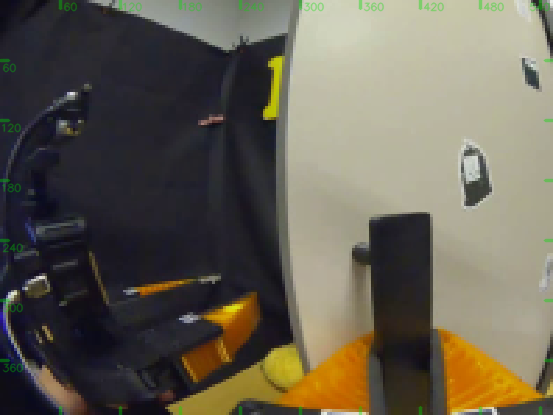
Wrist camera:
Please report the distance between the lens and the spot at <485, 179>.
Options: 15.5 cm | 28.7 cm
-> 15.5 cm
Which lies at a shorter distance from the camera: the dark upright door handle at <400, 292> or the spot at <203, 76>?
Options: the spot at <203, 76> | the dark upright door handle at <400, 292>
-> the dark upright door handle at <400, 292>
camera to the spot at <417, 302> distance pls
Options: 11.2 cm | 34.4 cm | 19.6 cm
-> 11.2 cm
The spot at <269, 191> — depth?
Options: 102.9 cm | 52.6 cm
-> 102.9 cm
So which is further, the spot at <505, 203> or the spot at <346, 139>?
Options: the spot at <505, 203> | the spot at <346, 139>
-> the spot at <505, 203>
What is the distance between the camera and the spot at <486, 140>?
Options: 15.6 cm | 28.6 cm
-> 15.6 cm
